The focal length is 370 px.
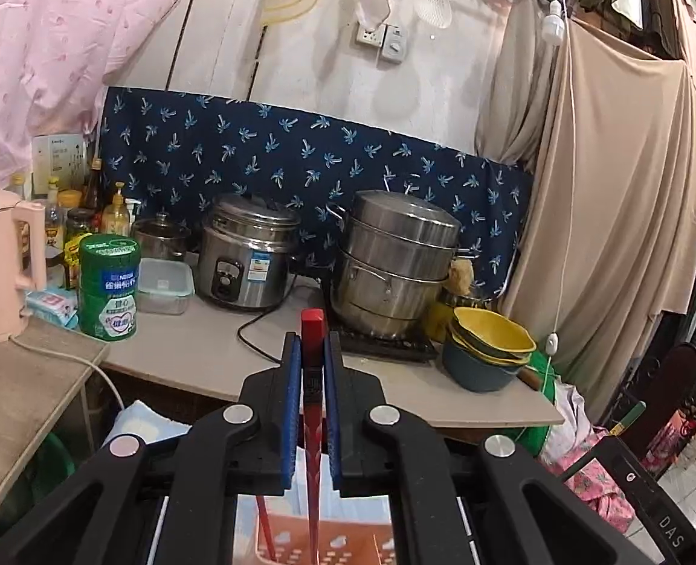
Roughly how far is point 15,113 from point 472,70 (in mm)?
1424

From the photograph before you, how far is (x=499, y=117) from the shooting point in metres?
1.133

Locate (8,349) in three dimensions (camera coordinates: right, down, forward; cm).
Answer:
(-56.6, 13.5, 42.7)

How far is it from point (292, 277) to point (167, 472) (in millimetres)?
1168

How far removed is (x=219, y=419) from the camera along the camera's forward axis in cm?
7.7

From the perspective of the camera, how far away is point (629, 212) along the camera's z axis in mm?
1040

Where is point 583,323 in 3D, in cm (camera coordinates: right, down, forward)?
(90.0, 17.6, 121.1)

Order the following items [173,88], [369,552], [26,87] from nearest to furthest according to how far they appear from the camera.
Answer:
1. [369,552]
2. [26,87]
3. [173,88]

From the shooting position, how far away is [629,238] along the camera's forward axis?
3.450ft

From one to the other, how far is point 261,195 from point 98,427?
0.801 m

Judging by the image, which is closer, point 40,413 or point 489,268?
point 40,413

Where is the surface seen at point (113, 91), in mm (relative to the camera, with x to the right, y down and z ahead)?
(-732, -591, 883)

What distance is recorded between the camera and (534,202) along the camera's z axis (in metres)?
1.097

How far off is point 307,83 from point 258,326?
0.781 metres

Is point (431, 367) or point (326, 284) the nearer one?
point (431, 367)

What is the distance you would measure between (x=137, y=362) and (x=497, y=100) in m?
1.321

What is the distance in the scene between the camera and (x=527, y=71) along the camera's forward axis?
3.309ft

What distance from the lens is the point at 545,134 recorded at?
1.029 metres

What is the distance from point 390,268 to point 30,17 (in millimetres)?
1020

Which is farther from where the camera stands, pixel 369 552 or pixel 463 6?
pixel 463 6

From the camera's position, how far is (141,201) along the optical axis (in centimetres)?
103.7

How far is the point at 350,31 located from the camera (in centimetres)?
102.5

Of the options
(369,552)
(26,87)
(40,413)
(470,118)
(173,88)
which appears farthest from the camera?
(470,118)
